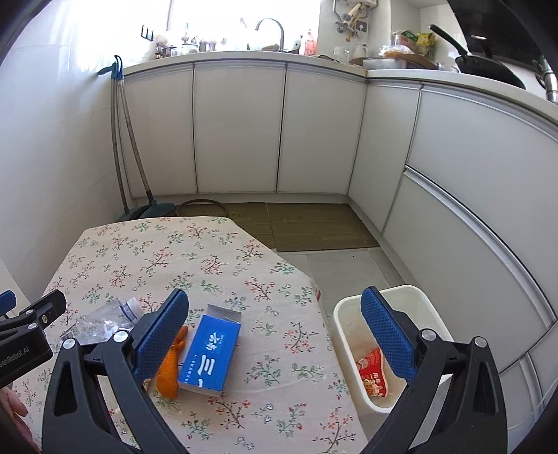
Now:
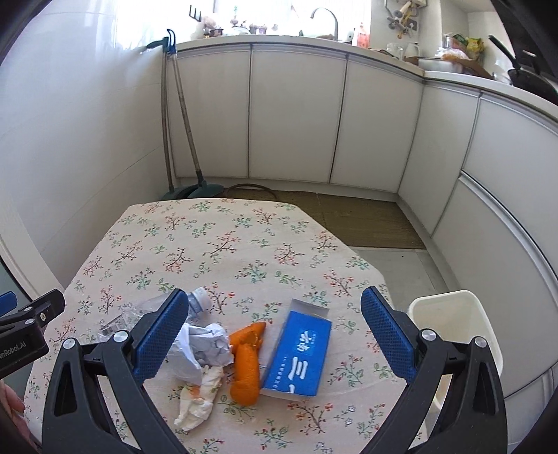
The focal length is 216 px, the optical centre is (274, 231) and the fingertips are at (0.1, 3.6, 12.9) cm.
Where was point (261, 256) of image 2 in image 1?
[189, 268]
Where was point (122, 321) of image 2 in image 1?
[76, 330]
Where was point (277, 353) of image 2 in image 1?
[188, 352]
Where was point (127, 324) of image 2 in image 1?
[81, 333]
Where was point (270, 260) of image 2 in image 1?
[196, 271]
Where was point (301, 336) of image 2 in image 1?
[210, 337]
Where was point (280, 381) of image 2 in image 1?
[191, 376]
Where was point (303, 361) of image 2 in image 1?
[211, 358]
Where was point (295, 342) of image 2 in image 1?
[204, 342]
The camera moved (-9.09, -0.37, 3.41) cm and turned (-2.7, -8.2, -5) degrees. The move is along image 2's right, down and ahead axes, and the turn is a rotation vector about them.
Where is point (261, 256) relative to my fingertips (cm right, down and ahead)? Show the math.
Same point in image 1: (189, 268)
Lens distortion: too large to triangulate
Estimated depth ≈ 38.6 cm
Right of the camera = (x − centre x) × depth ÷ focal length = (261 − 274) × 38.6 ÷ 216 = -2.3 cm
Down from the camera = (y − centre y) × depth ÷ focal length = (256 − 231) × 38.6 ÷ 216 = 4.5 cm
From the fingertips = (right, down, depth) − fingertips = (-2.3, 4.5, 38.6) − (0.1, 3.6, 12.9) = (-2.4, 0.9, 25.7) cm
Would closing now pinch that exact spot? no
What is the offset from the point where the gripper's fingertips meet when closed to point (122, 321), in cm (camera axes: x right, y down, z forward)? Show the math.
Same point in image 1: (76, 330)
Lens distortion: too large to triangulate
Estimated depth ≈ 22.3 cm
Right of the camera ≈ -21.0 cm
Down from the camera ≈ 12.4 cm
From the fingertips = (right, down, depth) − fingertips = (-21.0, 12.4, 22.3) − (0.1, 3.6, 12.9) = (-21.1, 8.8, 9.4) cm
Would closing now pinch that exact spot? no
